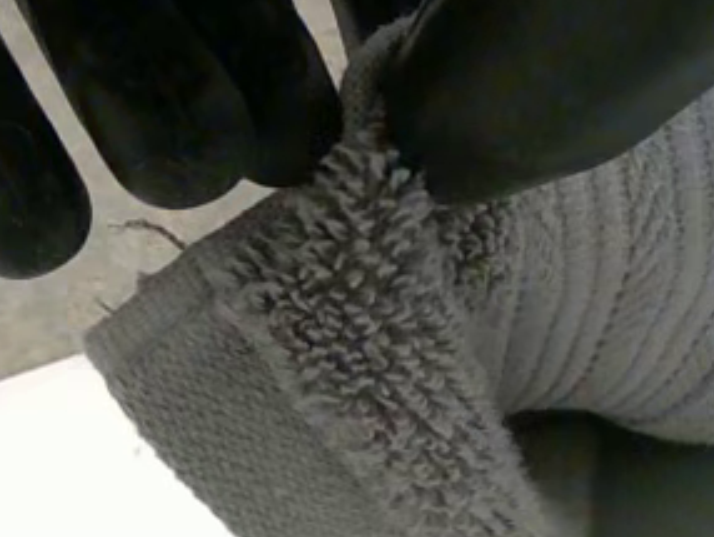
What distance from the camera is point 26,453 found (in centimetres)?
46.3

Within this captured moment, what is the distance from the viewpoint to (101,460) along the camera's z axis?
1.404ft

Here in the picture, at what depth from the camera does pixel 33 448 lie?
46.3 cm

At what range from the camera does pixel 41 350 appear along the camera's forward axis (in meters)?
0.595

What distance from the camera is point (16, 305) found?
0.587 meters
